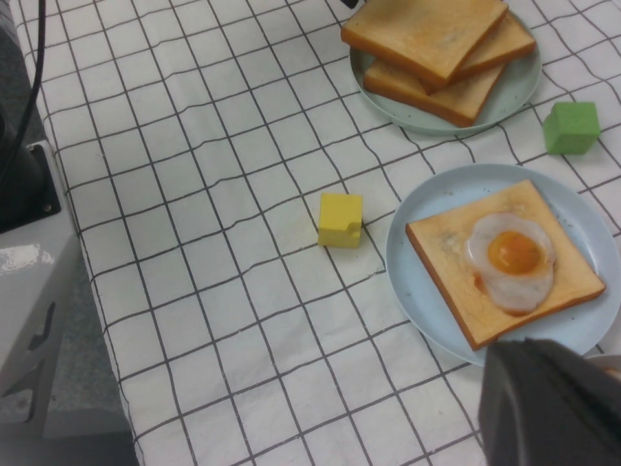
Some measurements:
Prompt: After the green block at <571, 123> and the yellow block at <341, 206> trade places, the green block at <571, 123> ends up on which side of where it started in the image, right or left?
Response: Left.

Prompt: To spot the green block at <571, 123> near the end of an edge-to-edge sweep of the photo, should the sweep begin at the left or right edge?
Response: Left.

Prompt: A scan reads the image's pixels row by row starting from the bottom. Which does it reach first, the yellow block at <341, 206> or the green block at <571, 123>?
Response: The yellow block.

